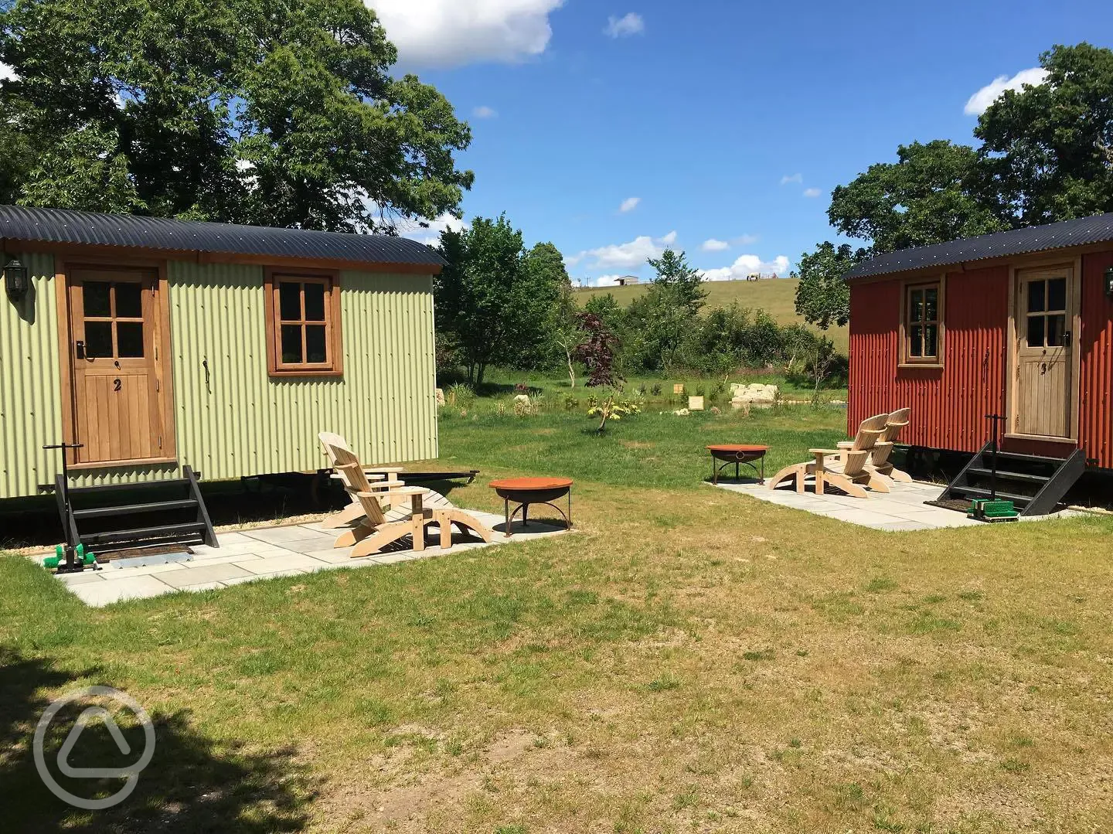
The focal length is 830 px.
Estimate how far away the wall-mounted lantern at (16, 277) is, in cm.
746.9
